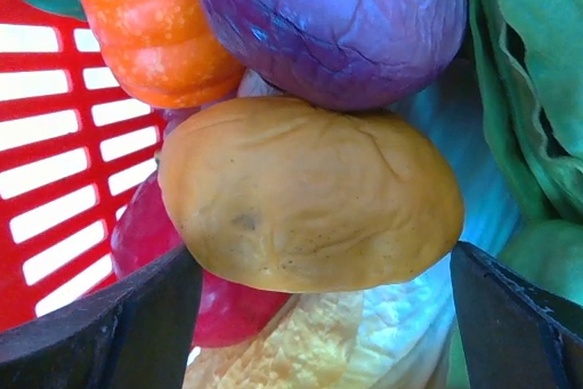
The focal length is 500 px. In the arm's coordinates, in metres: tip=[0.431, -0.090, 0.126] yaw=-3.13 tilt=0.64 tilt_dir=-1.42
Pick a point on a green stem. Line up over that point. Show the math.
Green stem: at (59, 1)
Where the gripper would land: (327, 252)
Gap right in the image ≈ -0.095 m
Gap up in the image ≈ 0.075 m
Image right, in the arm's axes = (cos(yaw), sin(yaw)) = (cos(-3.13), sin(-3.13)) = (-1.000, -0.012)
Image up, in the arm's axes = (-sin(yaw), cos(yaw)) = (0.012, -1.000)
Move = gap right × image right + gap up × image up = -0.095 × (-1.000, -0.012) + 0.075 × (0.012, -1.000) = (0.096, -0.074) m
New position = tip + move = (0.431, -0.090) + (0.096, -0.074) = (0.527, -0.164) m
Length of the move = √(0.096² + (-0.074)²) = 0.121 m
Lined up before the move (within 0.02 m)? 0.121 ≥ 0.02, so no
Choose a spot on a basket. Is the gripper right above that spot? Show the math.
Basket: at (8, 140)
Where the gripper would land: (327, 252)
Gap right in the image ≈ -0.101 m
Gap up in the image ≈ 0.031 m
Image right, in the arm's axes = (cos(yaw), sin(yaw)) = (cos(-3.13), sin(-3.13)) = (-1.000, -0.012)
Image up, in the arm's axes = (-sin(yaw), cos(yaw)) = (0.012, -1.000)
Move = gap right × image right + gap up × image up = -0.101 × (-1.000, -0.012) + 0.031 × (0.012, -1.000) = (0.101, -0.030) m
New position = tip + move = (0.431, -0.090) + (0.101, -0.030) = (0.532, -0.120) m
Length of the move = √(0.101² + (-0.030)²) = 0.105 m
Lined up (within 0.02 m)? 0.105 ≥ 0.02, so no
